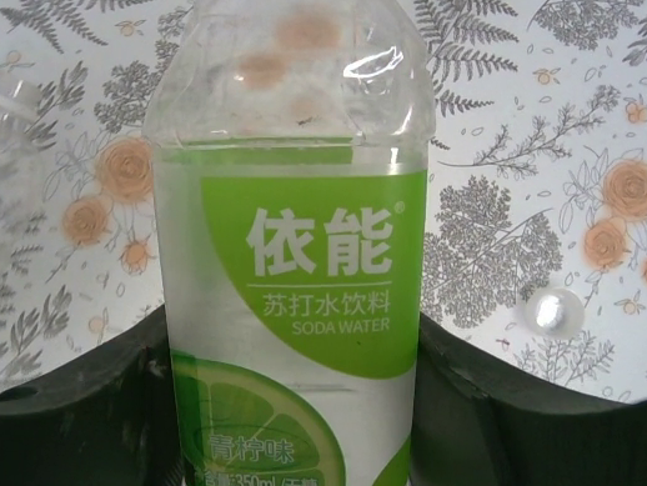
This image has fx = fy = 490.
Please compute the straight-line distance between the spot at pixel (441, 123) and the spot at pixel (266, 58). Answer in m. Digits only.
=> 0.255
Please compute the straight-line distance between the spot at pixel (349, 484) and the spot at pixel (210, 163). Answer in m. Digits only.
=> 0.071
Please compute the straight-line distance between the spot at pixel (191, 435) and the spot at pixel (160, 347). Answer in m. Digits only.
=> 0.019
Where along the depth axis is the spot at pixel (349, 484), counting from the camera (m)? Digits only.
=> 0.102
Tell me the distance from the camera to the spot at pixel (441, 123). Answer in m. Digits only.
=> 0.323
If I'm looking through this camera, how far away is the spot at pixel (210, 163) (m)? Digits only.
=> 0.083
